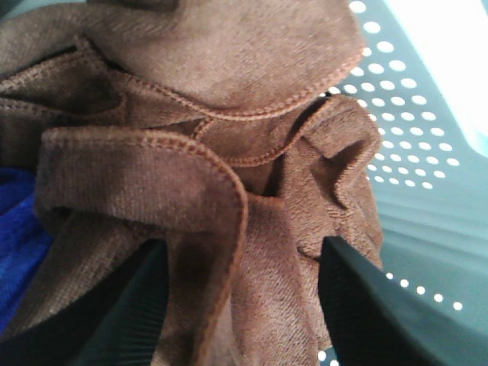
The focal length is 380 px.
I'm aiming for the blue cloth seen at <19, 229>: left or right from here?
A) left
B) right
A) left
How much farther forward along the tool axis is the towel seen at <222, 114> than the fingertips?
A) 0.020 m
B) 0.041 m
B) 0.041 m
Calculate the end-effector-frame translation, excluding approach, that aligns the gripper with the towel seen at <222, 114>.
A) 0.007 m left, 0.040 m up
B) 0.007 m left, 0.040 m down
A) 0.007 m left, 0.040 m up
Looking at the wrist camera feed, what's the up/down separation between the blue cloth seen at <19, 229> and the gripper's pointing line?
0.014 m up
